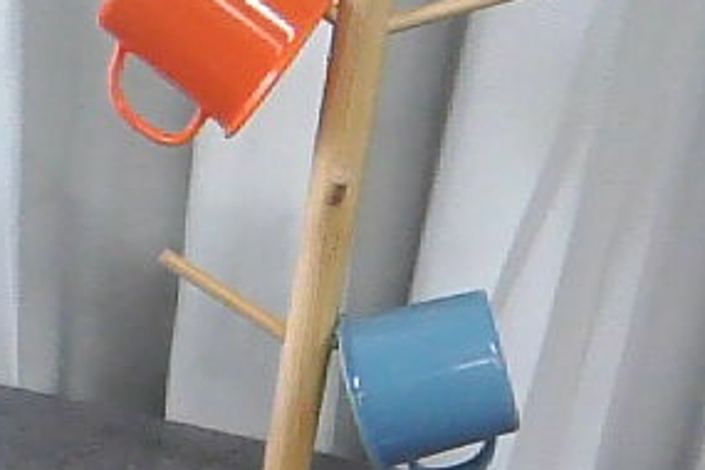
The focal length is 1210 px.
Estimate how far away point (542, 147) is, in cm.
61.7
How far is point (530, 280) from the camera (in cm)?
64.8
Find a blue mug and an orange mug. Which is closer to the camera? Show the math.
Blue mug: at (426, 374), depth ≈ 50.9 cm
Orange mug: at (211, 3), depth ≈ 44.9 cm
Depths: 44.9 < 50.9
Closer: orange mug
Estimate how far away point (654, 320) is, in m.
0.662
